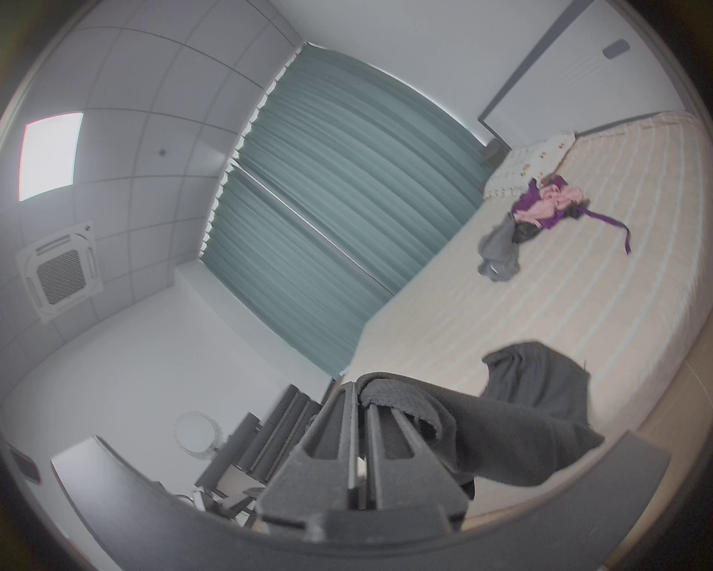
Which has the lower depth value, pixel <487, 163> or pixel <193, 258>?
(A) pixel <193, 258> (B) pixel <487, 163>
(B) pixel <487, 163>

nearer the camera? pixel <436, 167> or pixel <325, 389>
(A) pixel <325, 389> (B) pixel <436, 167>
(B) pixel <436, 167>

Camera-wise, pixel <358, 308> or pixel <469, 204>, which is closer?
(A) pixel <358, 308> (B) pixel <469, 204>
(B) pixel <469, 204>

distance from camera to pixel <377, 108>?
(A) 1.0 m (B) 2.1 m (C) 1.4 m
(C) 1.4 m

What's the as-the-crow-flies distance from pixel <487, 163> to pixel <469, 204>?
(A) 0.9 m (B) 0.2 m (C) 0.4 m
(C) 0.4 m

